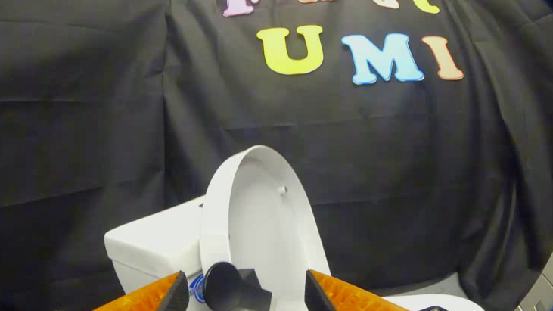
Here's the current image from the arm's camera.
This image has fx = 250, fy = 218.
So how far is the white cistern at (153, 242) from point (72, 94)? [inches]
About 32.9 inches

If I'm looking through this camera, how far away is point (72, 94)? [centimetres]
About 63.5 centimetres

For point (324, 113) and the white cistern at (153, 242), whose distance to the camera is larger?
Point (324, 113)

